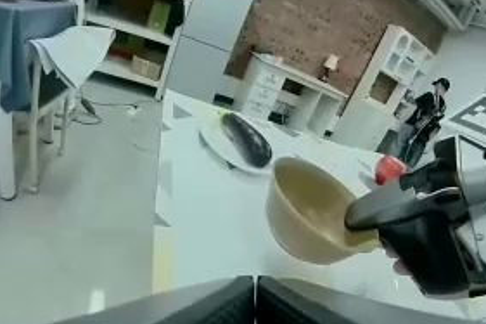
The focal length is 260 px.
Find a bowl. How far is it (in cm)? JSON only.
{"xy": [315, 208], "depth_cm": 27.0}
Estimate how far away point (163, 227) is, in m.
0.232
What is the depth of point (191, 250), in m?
0.224
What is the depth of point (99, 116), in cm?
176.7
